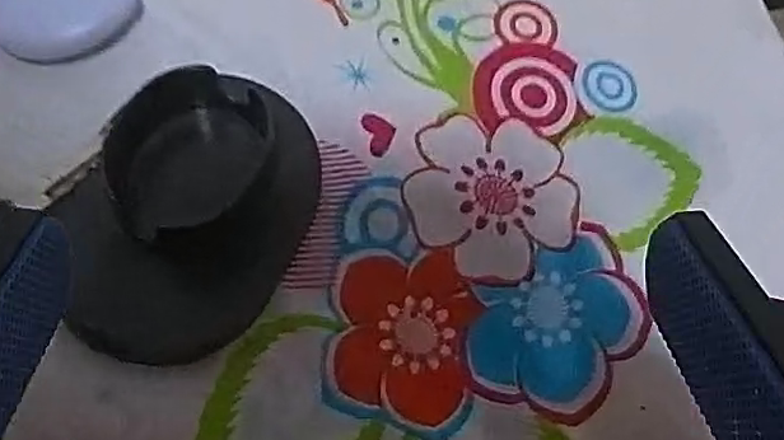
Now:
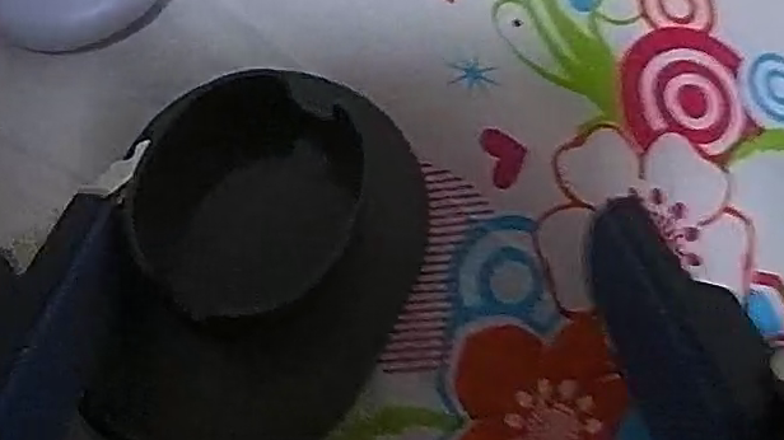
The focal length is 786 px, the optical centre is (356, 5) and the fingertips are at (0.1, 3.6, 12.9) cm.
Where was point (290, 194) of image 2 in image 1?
[217, 153]
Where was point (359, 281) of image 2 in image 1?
[266, 216]
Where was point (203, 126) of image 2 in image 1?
[156, 104]
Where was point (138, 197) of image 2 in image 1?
[107, 161]
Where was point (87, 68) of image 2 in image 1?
[71, 73]
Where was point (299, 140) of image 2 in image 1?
[221, 115]
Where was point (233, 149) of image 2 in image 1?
[178, 122]
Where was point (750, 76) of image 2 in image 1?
[584, 78]
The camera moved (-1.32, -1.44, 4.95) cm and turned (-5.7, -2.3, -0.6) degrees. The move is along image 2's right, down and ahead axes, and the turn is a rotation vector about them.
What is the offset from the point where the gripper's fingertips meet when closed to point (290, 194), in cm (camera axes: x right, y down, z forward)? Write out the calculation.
Match in image 1: (217, 153)
Lens distortion: small
Corrected for the turn = (217, 153) rotated by (5.7, 2.3, 0.6) degrees = (250, 71)
Shift in y = 71 − 194 = -123 px
Pixels from centre = 71 − 5 = 66 px
Depth = (focal length × move down − pixels from centre × move ahead) / shift = (786 × (-1.44) − 66 × 4.95) / (-123) = (-1131.84 − 326.7) / (-123) = -1458.54 / (-123) = 11.9 cm
Right of the camera = (x − centre x) × depth / focal length = (290 − 356) × 11.9 / 786 = -1.0 cm
Down from the camera = (y − centre y) × depth / focal length = (194 − 5) × 11.9 / 786 = 2.9 cm
From the fingertips = (right, down, depth) − fingertips = (-1.0, 2.9, 11.9) − (0.1, 3.6, 12.9) = (-1.1, -0.7, -1.0) cm
Between the fingers? yes
